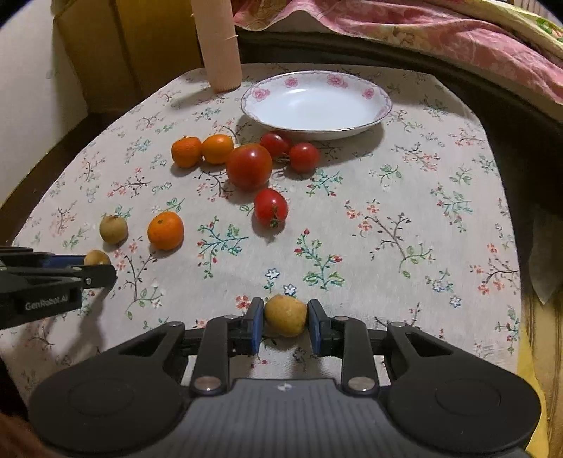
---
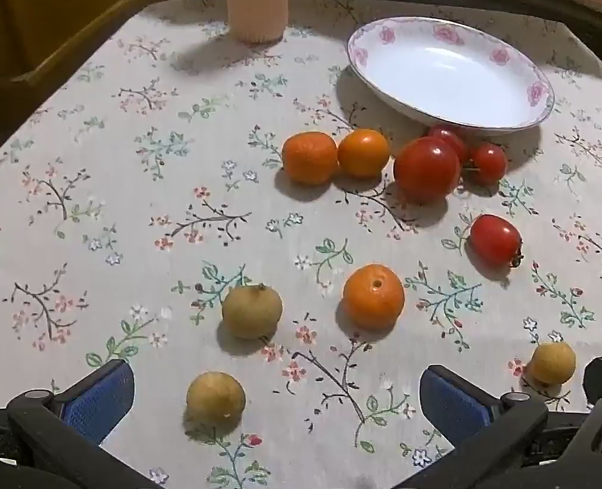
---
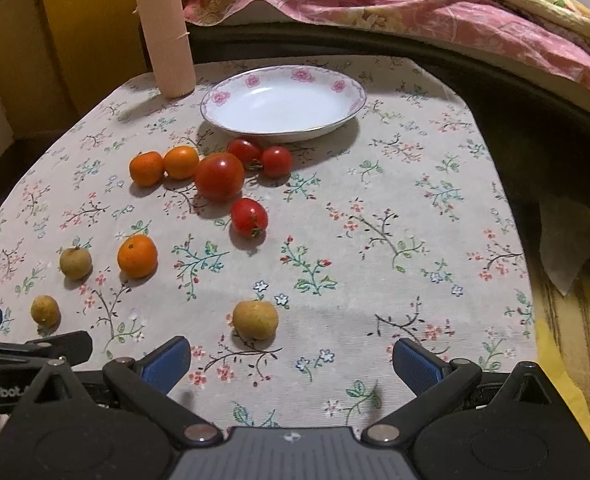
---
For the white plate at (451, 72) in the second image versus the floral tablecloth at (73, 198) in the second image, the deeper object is the white plate.
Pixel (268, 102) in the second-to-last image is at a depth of 35 cm.
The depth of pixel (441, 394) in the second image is 12 cm.
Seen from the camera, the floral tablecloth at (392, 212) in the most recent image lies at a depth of 25 cm.
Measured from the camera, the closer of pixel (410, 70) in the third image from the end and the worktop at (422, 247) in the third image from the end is the worktop at (422, 247) in the third image from the end.
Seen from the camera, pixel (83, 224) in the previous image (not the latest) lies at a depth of 26 cm.
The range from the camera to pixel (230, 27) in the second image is 40 cm.
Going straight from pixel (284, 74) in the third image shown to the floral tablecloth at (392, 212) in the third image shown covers 25 cm.
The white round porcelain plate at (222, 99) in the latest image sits 34 cm from the camera.
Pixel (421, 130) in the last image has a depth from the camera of 33 cm.
